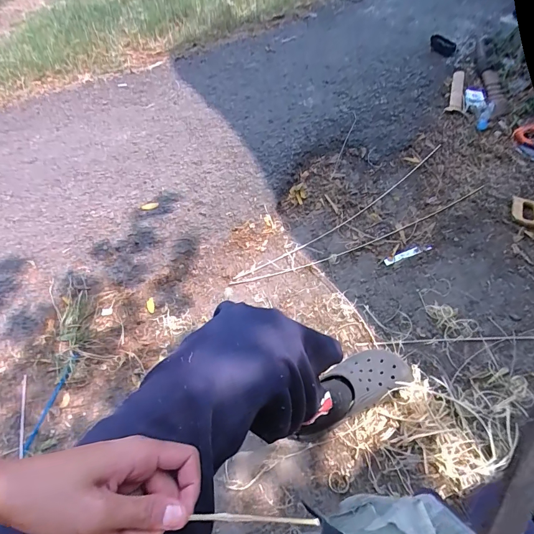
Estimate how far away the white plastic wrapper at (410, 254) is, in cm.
109.7
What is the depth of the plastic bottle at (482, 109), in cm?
143.3
